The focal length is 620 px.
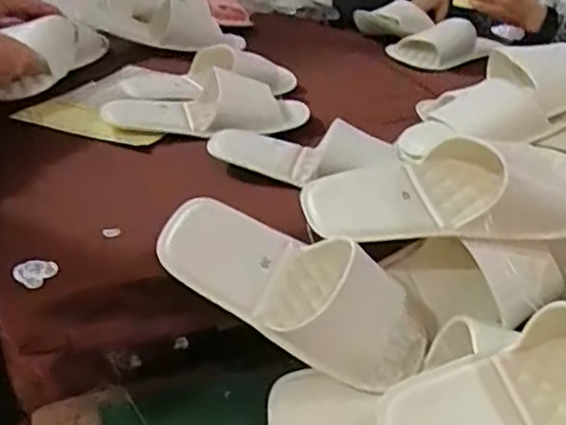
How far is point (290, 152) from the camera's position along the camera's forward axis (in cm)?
63.8

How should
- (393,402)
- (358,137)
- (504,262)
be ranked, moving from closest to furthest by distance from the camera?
(393,402), (504,262), (358,137)

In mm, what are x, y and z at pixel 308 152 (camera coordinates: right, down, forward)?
(26, -62, 635)

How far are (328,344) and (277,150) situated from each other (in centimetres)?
23.2

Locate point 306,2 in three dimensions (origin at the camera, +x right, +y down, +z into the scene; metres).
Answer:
(0.048, -0.423, 1.244)

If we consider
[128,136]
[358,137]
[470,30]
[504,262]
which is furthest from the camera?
[470,30]

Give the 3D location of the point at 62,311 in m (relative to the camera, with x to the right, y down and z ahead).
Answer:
(-0.156, 0.070, 0.440)

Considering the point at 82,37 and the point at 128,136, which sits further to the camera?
the point at 82,37

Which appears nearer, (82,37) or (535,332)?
(535,332)

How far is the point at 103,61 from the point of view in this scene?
0.88 m

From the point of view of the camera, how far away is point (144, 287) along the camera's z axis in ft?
1.53

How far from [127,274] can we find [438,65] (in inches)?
26.88

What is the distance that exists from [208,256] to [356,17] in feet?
2.25

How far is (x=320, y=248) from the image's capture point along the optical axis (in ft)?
1.66

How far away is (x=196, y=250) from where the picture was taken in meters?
0.54

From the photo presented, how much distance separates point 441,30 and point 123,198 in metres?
0.63

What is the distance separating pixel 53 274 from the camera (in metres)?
0.46

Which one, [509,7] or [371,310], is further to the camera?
[509,7]

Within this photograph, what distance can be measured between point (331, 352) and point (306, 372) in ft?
0.12

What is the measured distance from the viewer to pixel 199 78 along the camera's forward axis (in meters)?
0.83

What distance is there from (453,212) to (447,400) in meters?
0.17

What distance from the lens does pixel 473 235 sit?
50.6 centimetres

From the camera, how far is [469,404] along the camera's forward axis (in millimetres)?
418
